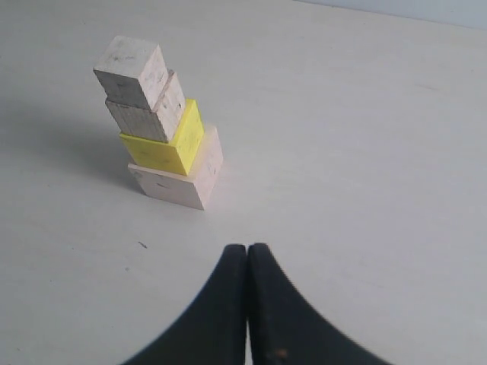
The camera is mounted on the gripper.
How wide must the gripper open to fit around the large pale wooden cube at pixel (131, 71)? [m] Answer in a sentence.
For the large pale wooden cube at pixel (131, 71), the width is 0.056 m.
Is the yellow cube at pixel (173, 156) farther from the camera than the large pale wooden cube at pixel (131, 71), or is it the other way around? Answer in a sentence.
Comparing the large pale wooden cube at pixel (131, 71) and the yellow cube at pixel (173, 156), the more distant object is the yellow cube.
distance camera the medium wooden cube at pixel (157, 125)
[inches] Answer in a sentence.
In this image, the depth of the medium wooden cube at pixel (157, 125) is roughly 13.1 in.
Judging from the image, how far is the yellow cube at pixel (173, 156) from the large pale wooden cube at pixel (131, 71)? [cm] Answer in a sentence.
distance from the yellow cube at pixel (173, 156) to the large pale wooden cube at pixel (131, 71) is roughly 10.8 cm
